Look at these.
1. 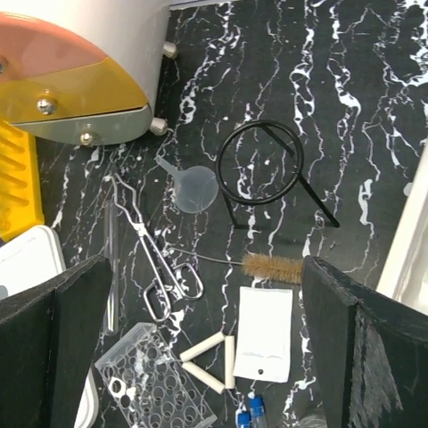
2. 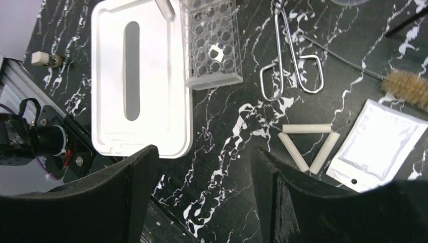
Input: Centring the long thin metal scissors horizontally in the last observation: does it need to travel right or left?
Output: left
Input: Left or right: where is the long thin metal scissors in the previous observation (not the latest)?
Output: left
